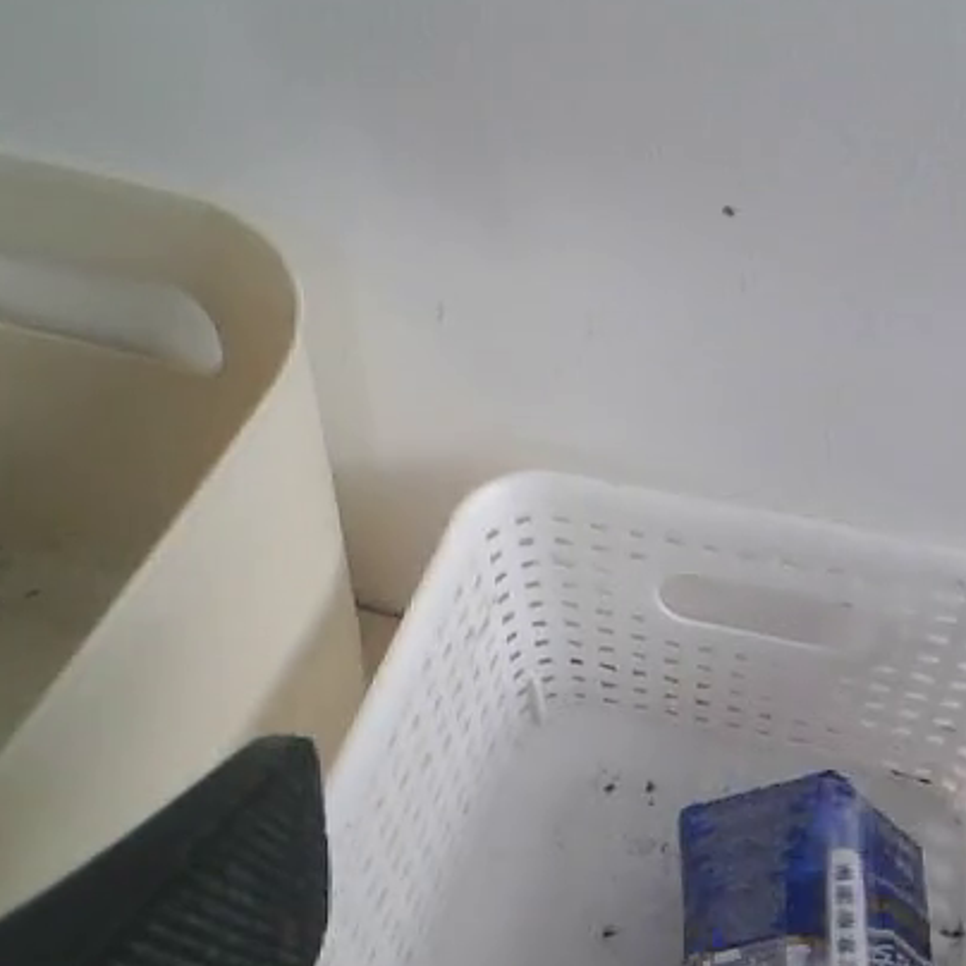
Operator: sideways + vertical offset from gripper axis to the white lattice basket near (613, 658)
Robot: left: 1.2 cm; down: 7.8 cm
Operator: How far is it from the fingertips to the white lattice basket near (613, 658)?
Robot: 19.7 cm
